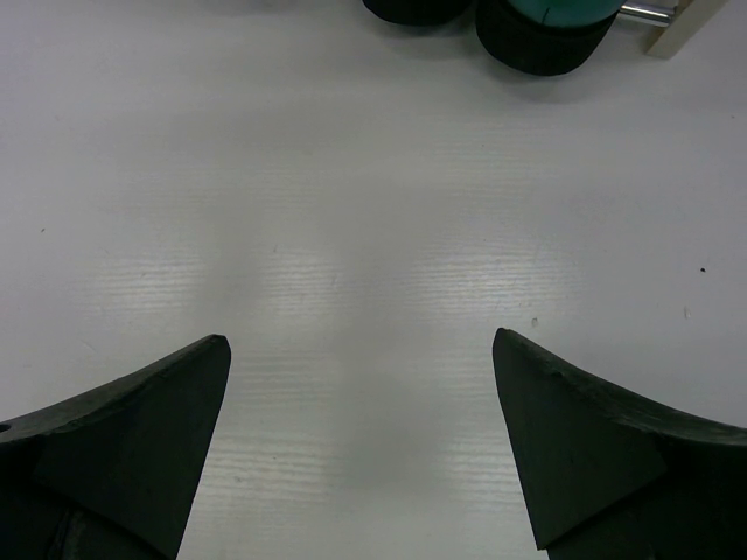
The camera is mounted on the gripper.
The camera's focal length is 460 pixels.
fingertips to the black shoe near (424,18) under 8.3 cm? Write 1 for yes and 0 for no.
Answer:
0
